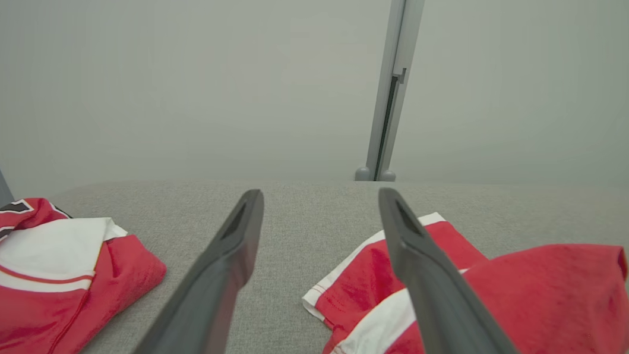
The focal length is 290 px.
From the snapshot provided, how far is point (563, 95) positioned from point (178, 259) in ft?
3.015

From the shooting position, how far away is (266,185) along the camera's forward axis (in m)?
0.439

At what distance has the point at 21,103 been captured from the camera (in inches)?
26.10

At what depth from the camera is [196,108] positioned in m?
0.694

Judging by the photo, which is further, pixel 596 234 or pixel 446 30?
pixel 446 30

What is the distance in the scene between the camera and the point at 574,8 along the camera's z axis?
60.2 cm

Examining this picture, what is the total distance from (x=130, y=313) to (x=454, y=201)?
402mm

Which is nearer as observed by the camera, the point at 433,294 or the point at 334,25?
the point at 433,294

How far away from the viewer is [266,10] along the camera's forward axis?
605mm

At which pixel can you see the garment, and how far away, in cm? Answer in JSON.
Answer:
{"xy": [541, 300], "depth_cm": 16.2}

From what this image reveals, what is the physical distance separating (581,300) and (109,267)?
0.332m

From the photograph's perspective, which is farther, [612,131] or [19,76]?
[612,131]

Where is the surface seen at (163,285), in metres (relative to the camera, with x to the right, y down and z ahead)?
(-0.133, 0.096, 0.260)

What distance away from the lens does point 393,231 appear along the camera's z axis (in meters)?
0.086

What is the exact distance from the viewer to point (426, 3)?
1.972ft

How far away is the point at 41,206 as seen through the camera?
10.96 inches

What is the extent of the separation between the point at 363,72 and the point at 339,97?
80 millimetres

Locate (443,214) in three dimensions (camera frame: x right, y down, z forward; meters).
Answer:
(0.174, 0.050, 0.381)
